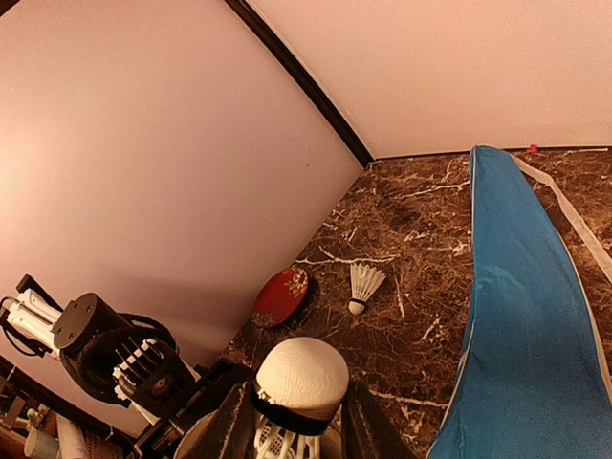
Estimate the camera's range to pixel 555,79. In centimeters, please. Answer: approx. 38.4 cm
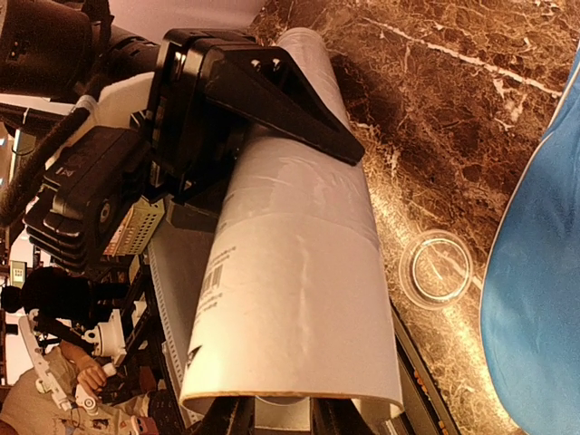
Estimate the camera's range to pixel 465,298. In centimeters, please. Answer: approx. 21.7 cm
